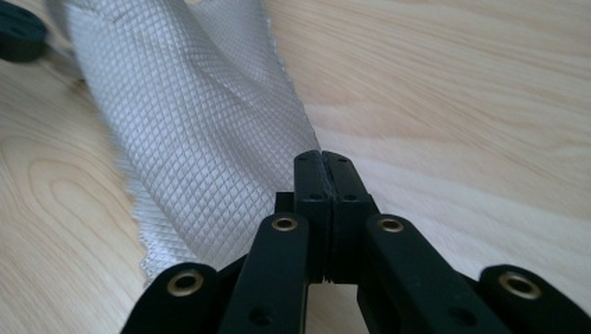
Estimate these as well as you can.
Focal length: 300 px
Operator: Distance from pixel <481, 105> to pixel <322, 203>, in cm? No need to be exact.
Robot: 13 centimetres
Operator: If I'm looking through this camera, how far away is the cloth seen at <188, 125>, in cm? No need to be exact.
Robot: 11 centimetres
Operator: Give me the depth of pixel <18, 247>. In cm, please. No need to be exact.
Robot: 14 centimetres
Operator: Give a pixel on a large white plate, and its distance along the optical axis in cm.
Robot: No large white plate in view, so I can't say.
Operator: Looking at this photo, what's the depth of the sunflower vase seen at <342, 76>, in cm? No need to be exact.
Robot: I can't spot any sunflower vase.
